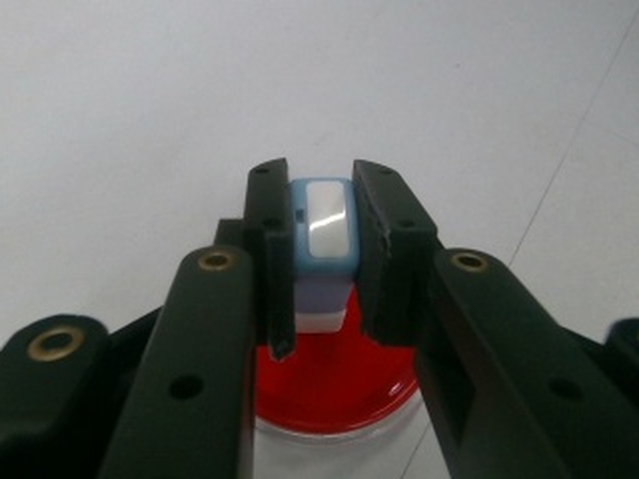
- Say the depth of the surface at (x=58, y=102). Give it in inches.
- 7 inches
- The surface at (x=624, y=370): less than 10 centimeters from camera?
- yes
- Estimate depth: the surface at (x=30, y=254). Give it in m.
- 0.14 meters
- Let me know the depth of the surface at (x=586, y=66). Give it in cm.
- 22 centimeters
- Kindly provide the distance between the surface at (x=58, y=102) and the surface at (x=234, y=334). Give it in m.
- 0.16 meters
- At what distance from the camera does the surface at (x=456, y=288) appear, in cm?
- 7 centimeters
